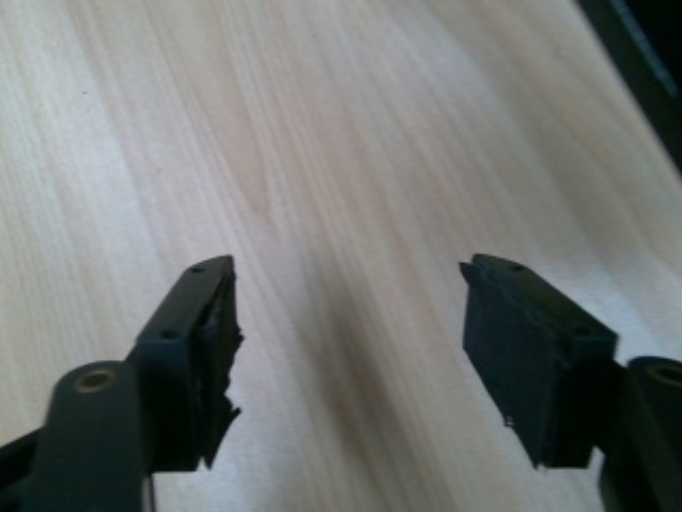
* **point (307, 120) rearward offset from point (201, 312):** 3.2 inches
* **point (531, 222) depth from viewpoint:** 5.9 inches
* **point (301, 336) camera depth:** 5.7 inches
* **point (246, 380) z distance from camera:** 5.7 inches
